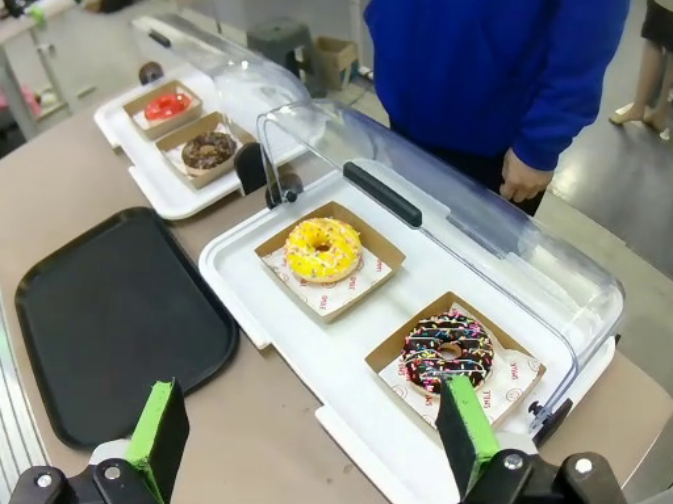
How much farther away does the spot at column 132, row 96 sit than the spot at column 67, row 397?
0.420 metres.

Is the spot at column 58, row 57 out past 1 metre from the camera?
Yes.

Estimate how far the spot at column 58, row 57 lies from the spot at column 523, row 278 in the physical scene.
3.285 metres.

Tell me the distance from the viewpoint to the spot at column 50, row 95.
2.399 metres.

